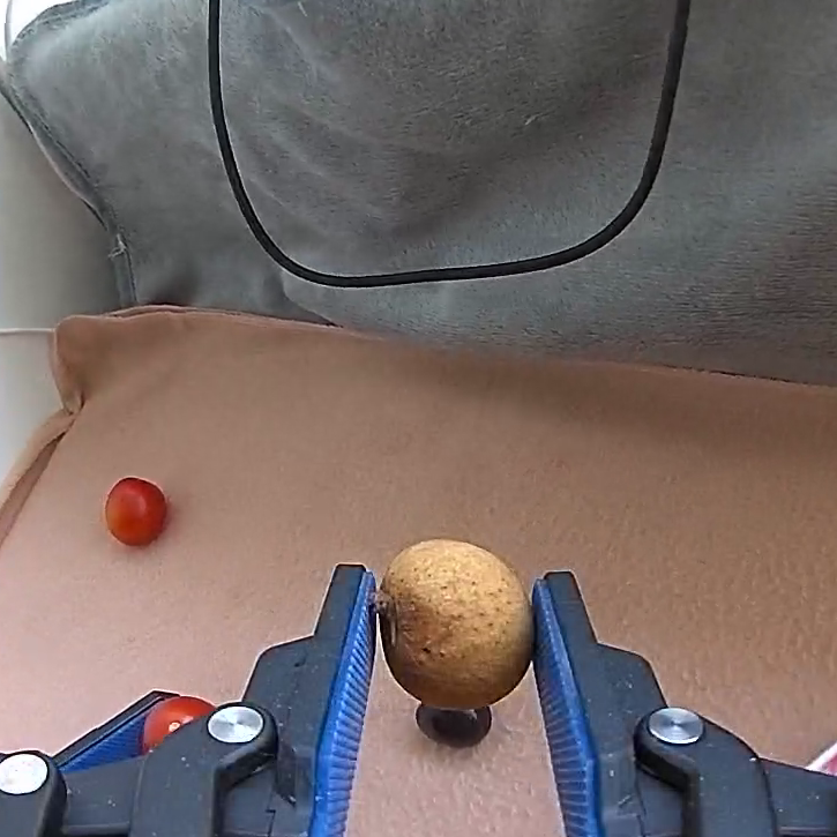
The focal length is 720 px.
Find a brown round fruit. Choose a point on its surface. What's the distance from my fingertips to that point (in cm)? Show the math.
Where the fingertips would meet: pixel (450, 608), depth ≈ 12.9 cm
Brown round fruit: pixel (455, 611), depth ≈ 10.9 cm
Forward = object depth - fingertip depth = 10.9 - 12.9 = -2.0 cm
Right of the fingertips ≈ 0.1 cm
Down from the fingertips ≈ -0.5 cm
Straight-line distance = sqrt(forward^2 + right^2 + down^2) = sqrt((-2.0)^2 + 0.1^2 + (-0.5)^2) = 2.1 cm
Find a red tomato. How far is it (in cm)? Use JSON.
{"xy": [135, 501], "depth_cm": 31.8}
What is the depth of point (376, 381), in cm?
33.1
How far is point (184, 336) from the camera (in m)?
0.378
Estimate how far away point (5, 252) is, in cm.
34.9
